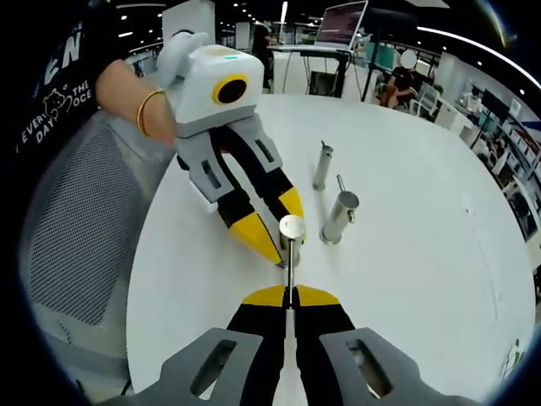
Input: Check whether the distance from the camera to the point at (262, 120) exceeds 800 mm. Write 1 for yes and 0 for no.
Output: 0
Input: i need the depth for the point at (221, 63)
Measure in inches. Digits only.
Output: 3.1
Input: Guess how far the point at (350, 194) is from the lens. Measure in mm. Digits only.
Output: 146
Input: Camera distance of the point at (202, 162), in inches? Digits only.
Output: 4.9
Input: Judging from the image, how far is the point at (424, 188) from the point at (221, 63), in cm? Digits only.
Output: 35.4
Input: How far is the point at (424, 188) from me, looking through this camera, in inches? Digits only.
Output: 10.0
